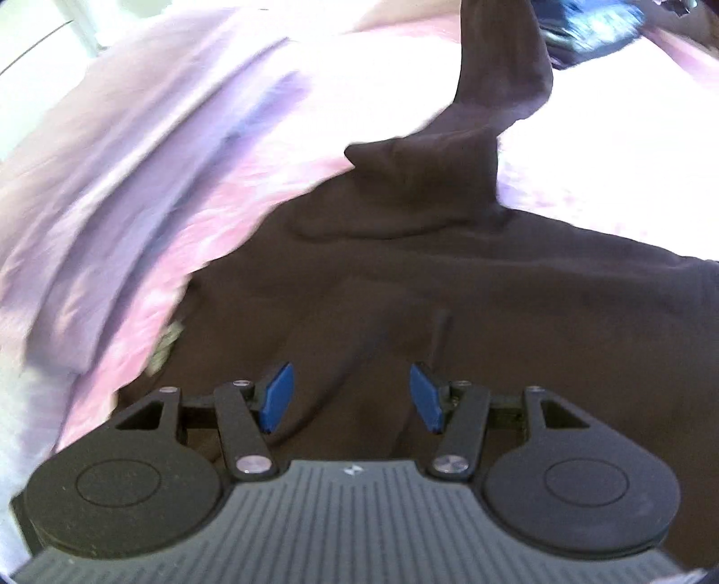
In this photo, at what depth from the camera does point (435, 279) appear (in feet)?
0.780

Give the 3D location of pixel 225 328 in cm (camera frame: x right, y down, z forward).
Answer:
(-12.3, 2.8, 28.9)

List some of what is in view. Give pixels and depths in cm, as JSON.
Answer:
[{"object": "brown garment", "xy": [450, 292], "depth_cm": 22.8}]

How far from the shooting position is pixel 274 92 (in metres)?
0.580

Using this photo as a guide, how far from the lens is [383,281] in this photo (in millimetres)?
251

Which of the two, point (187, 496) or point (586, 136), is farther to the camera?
point (586, 136)

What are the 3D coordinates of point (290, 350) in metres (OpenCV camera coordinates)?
(-0.052, 0.039, 0.247)

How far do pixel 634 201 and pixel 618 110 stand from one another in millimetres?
183

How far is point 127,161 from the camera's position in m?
0.338

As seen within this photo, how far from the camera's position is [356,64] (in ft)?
1.776

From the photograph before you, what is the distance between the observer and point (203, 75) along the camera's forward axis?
39.3 cm

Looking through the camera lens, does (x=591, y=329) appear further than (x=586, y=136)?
No

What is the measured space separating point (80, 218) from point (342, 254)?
0.341 m

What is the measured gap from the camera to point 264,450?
0.070m

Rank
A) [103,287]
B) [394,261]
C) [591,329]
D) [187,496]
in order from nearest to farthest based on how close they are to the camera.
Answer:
[187,496]
[591,329]
[394,261]
[103,287]

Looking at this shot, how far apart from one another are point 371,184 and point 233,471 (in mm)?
294

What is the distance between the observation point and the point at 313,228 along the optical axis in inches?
12.23

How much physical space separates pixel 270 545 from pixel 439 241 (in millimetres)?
243
